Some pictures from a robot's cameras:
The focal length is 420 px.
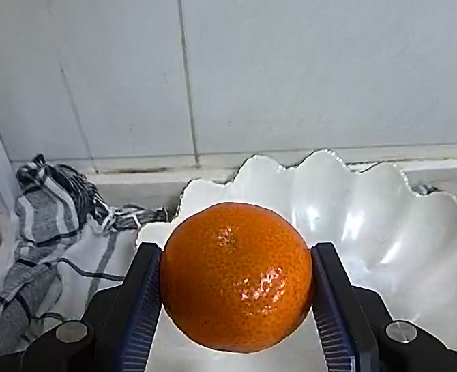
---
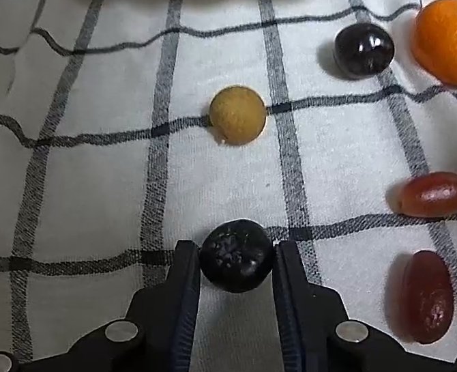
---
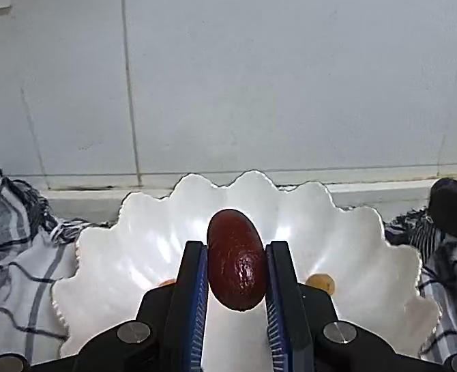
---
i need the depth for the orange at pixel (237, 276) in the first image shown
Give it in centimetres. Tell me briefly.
Roughly 10.2 cm from the viewpoint.
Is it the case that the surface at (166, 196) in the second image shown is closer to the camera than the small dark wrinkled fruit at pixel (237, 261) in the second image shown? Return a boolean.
False
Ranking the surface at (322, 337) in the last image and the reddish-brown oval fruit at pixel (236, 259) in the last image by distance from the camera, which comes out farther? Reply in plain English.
The reddish-brown oval fruit at pixel (236, 259) in the last image, by depth.
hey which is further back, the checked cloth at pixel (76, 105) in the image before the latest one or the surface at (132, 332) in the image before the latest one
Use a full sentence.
The more distant is the checked cloth at pixel (76, 105) in the image before the latest one.
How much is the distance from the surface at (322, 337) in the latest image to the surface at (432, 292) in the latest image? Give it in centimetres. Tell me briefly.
About 31.8 cm, straight-line.
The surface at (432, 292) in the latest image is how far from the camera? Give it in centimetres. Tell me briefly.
That's 34.3 cm.
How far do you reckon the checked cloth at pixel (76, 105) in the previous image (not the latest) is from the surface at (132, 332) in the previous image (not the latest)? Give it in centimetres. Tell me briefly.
About 13.2 cm apart.
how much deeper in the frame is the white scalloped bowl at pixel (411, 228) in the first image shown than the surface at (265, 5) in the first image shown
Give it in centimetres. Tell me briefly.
Around 4.5 cm, I think.
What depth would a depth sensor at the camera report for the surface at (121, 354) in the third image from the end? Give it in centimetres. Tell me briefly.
7.6 cm or so.
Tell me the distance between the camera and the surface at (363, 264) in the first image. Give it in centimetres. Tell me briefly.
35.0 cm.
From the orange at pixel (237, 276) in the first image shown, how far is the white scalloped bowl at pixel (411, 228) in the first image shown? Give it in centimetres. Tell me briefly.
I'd say 28.8 cm.
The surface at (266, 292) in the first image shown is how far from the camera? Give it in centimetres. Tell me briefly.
10.1 cm from the camera.
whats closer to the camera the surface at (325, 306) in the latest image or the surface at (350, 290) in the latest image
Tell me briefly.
The surface at (325, 306) in the latest image is closest.
